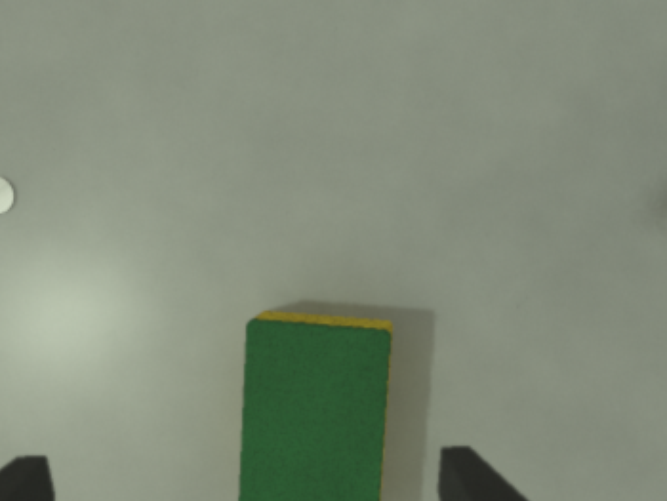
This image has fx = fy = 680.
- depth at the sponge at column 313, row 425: 33 cm
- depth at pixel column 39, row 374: 38 cm
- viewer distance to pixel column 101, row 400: 38 cm
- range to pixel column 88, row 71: 37 cm
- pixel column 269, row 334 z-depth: 33 cm
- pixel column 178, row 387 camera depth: 37 cm
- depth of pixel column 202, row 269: 37 cm
